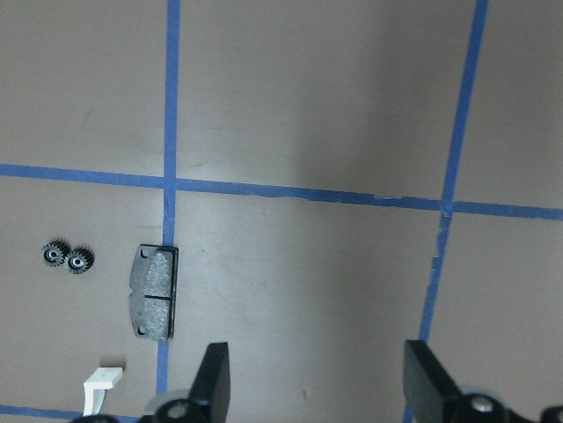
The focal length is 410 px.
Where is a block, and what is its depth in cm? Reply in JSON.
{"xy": [155, 291], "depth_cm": 36.5}
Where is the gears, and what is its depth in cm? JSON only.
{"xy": [68, 257], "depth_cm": 35.7}
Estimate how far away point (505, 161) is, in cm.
34.5
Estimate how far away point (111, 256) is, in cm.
36.9
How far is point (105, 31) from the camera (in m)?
0.328
